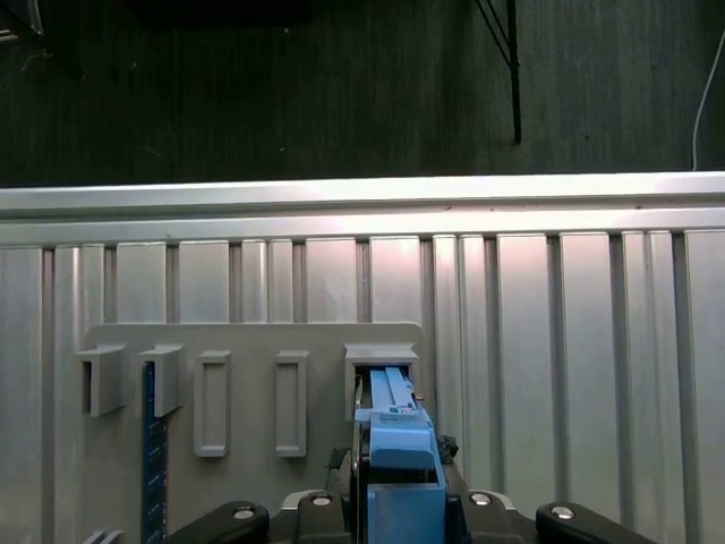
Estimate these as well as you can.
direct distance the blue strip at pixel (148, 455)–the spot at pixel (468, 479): 186 millimetres
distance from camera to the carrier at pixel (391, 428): 121 millimetres
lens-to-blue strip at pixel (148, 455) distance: 244 millimetres
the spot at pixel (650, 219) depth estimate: 280 millimetres
